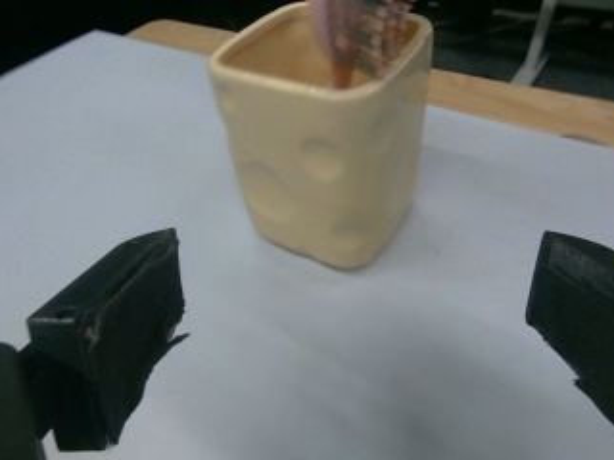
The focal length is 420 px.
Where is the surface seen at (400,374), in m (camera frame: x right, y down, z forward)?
(0.043, 0.066, 0.190)

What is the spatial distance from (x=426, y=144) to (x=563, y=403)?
187 millimetres

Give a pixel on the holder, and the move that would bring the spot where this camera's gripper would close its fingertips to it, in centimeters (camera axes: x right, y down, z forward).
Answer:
[329, 144], offset (-0.1, -4.0, 5.2)

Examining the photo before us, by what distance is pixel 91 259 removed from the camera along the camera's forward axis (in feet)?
0.845

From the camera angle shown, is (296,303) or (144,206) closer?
(296,303)

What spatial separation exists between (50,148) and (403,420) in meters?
0.342

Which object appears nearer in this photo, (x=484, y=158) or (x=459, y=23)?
(x=484, y=158)

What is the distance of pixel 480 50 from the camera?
1.644 metres

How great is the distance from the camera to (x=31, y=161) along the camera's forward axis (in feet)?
1.109

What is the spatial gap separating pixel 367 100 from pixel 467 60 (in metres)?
1.687

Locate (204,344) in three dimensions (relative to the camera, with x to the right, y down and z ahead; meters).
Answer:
(-0.052, 0.058, 0.212)

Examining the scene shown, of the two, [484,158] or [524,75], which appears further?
[524,75]

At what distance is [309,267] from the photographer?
237 millimetres

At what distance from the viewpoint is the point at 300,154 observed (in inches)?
6.86

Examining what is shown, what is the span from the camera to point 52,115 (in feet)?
1.265

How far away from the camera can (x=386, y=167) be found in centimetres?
18.7

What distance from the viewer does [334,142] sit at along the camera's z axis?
0.163m

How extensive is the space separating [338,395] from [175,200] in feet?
0.569
